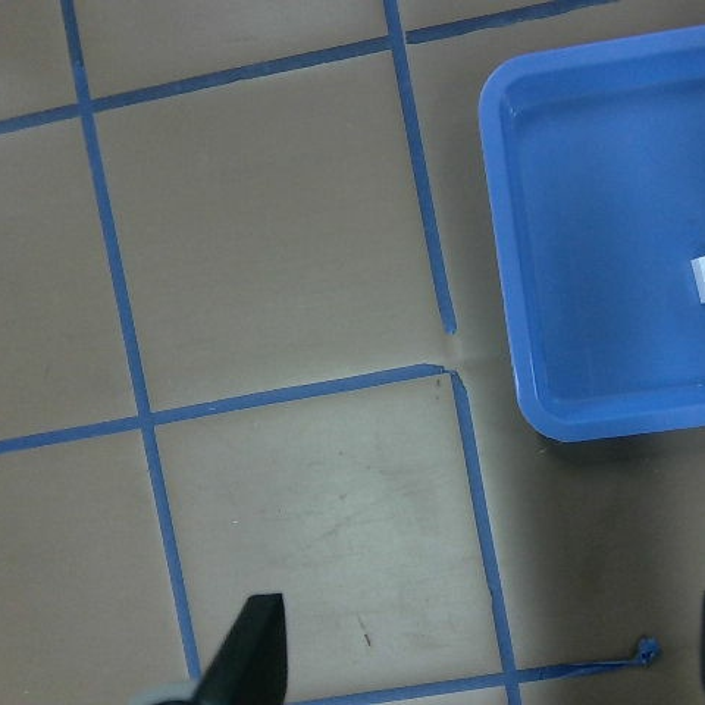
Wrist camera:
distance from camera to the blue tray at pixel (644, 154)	489 millimetres.
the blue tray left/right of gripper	Right.
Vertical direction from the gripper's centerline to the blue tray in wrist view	Up.
